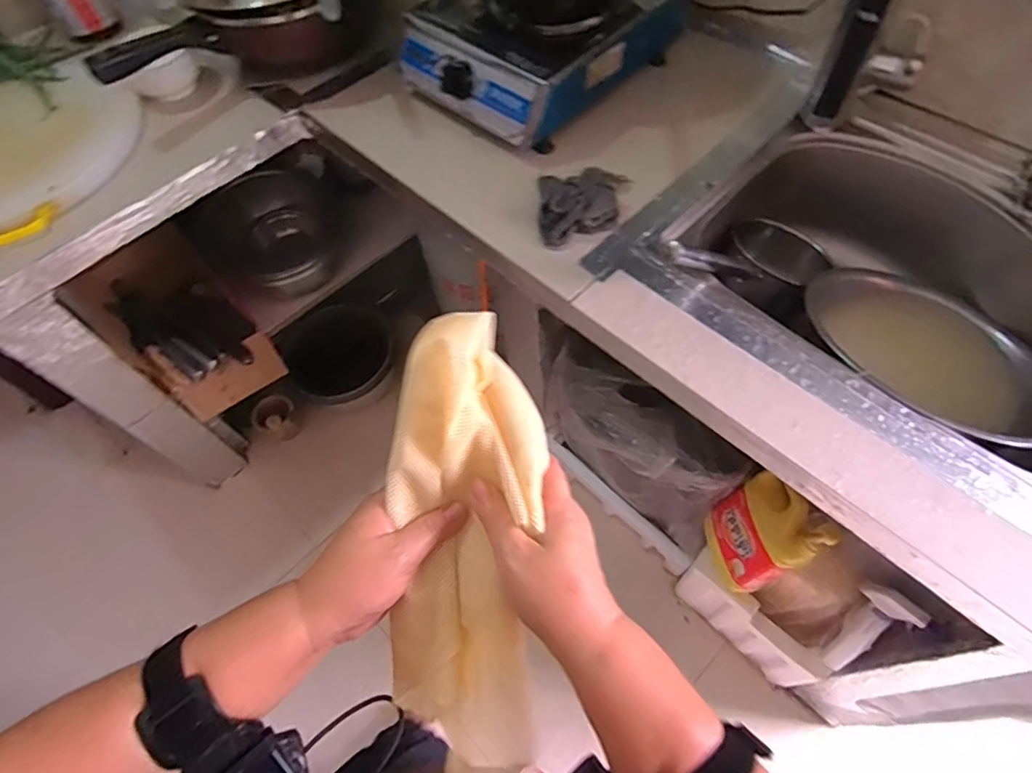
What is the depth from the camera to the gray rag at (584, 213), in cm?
75.2
